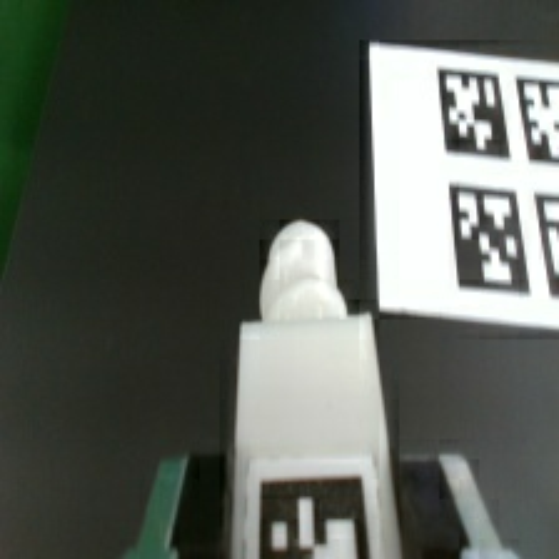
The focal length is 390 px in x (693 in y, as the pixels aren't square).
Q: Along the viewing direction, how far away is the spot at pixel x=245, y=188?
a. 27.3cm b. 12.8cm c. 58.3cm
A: a
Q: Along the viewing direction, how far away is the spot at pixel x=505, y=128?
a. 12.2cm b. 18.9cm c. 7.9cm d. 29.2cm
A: d
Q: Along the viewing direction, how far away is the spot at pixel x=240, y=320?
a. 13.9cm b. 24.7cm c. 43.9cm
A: b
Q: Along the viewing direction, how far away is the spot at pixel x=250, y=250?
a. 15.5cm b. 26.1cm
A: b
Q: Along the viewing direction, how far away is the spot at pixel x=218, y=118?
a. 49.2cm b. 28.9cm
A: b
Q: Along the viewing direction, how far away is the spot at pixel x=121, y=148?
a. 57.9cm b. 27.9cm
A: b
